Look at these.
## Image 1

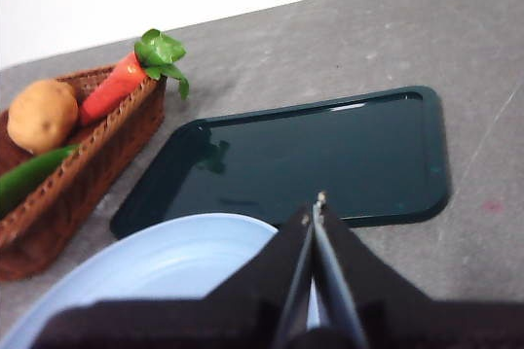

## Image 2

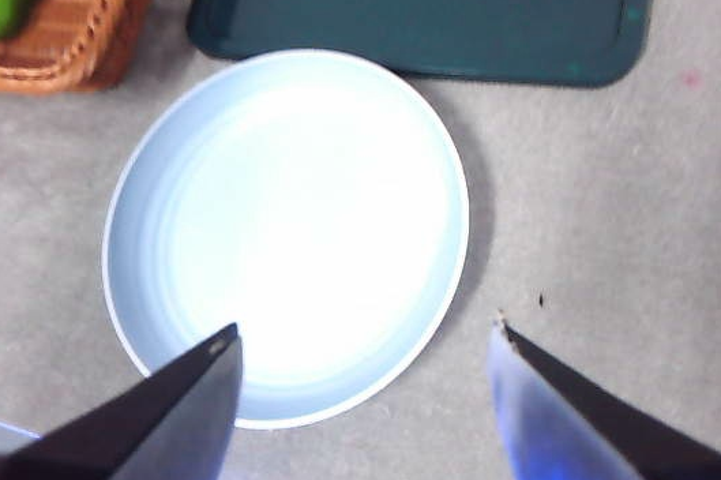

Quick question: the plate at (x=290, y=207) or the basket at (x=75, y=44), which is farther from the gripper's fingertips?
the basket

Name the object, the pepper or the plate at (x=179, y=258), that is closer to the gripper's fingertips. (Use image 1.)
the plate

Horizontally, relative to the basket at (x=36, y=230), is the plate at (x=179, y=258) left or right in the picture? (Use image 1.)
right

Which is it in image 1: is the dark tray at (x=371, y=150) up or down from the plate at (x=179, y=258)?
up

